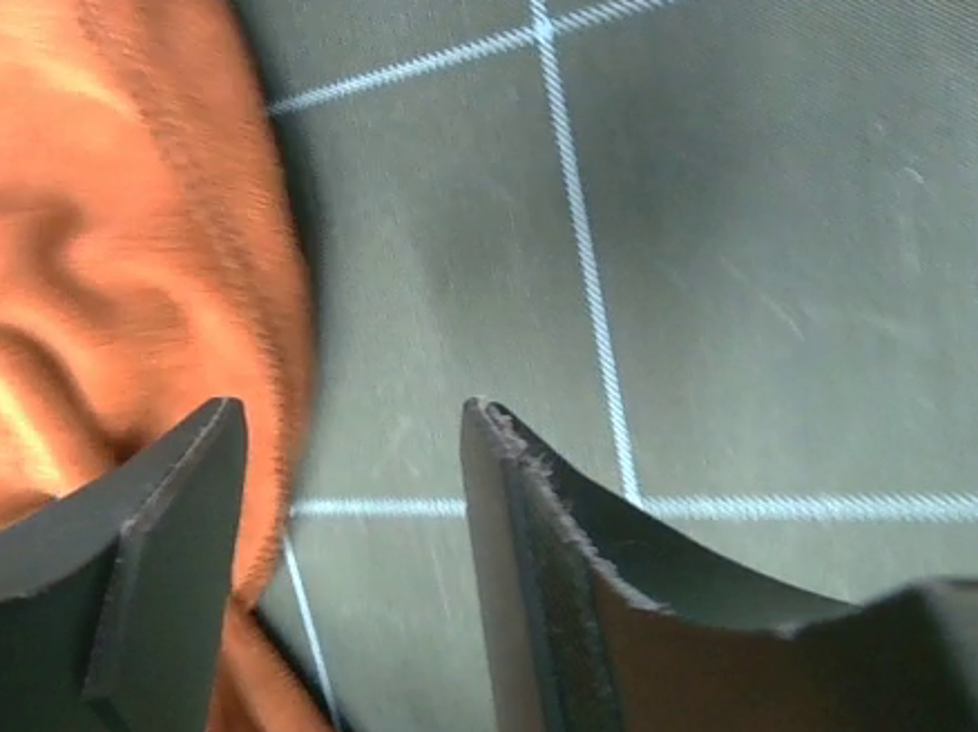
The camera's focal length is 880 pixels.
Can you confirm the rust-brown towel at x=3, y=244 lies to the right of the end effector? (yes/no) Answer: no
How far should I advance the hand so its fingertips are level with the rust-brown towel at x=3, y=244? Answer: 92 mm
